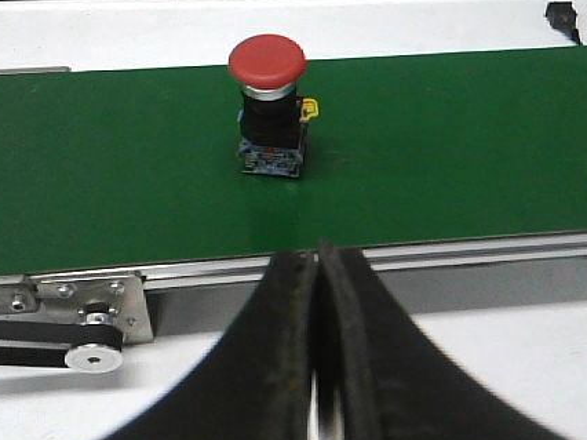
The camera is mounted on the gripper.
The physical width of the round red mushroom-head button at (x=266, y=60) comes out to 3.7 centimetres.
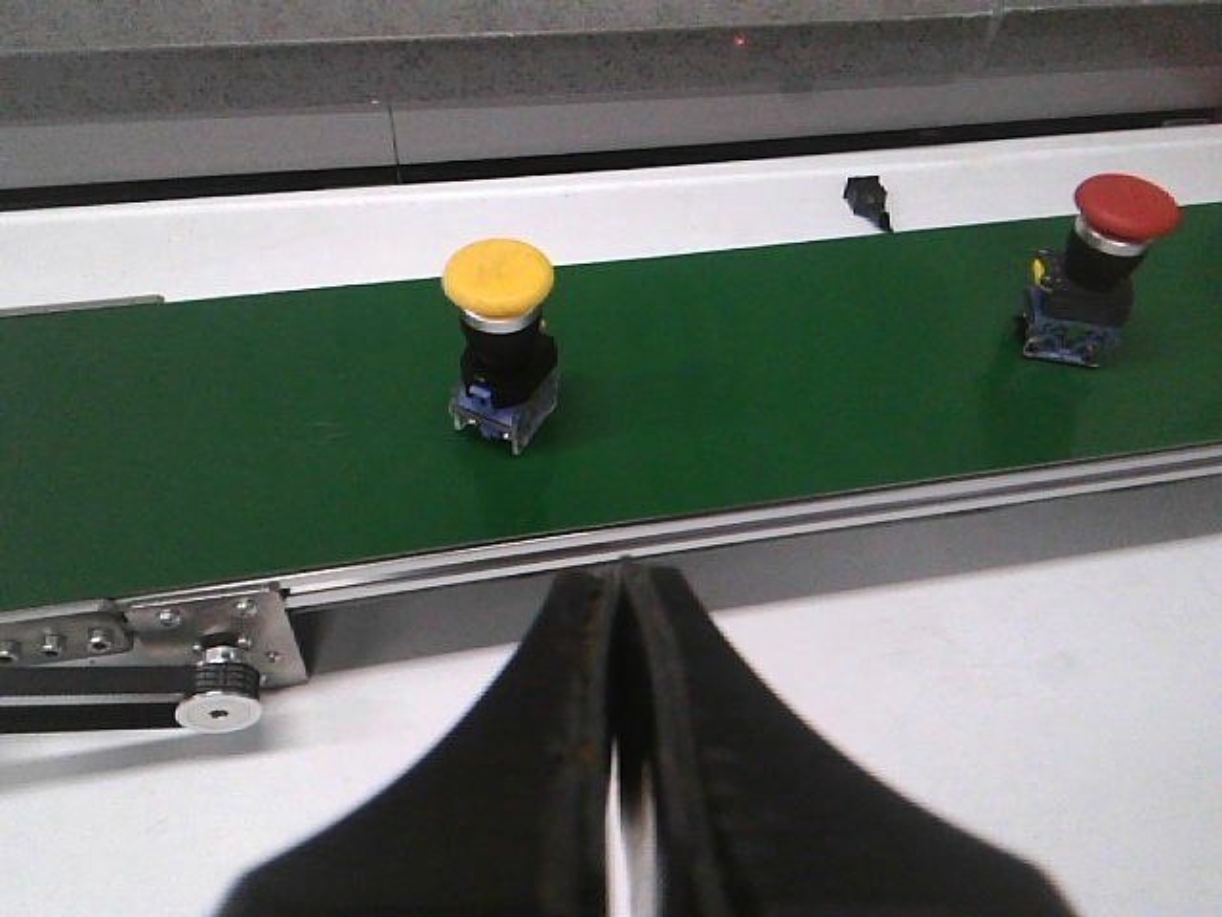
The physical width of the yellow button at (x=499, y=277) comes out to 3.6 centimetres.
